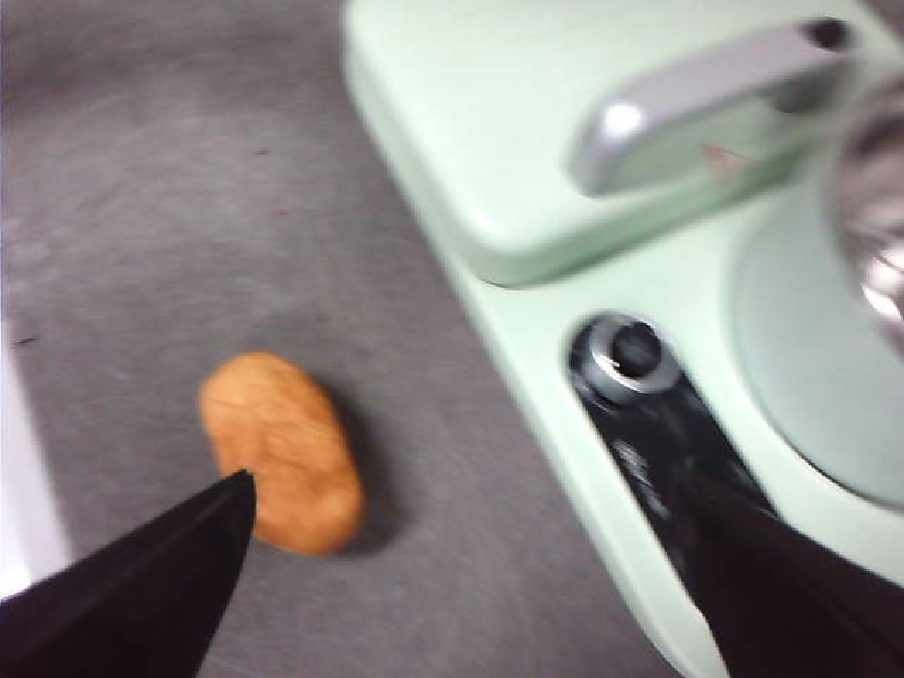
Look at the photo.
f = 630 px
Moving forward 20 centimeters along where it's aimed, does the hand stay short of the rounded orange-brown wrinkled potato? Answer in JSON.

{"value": false}

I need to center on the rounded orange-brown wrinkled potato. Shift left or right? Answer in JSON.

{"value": "left"}

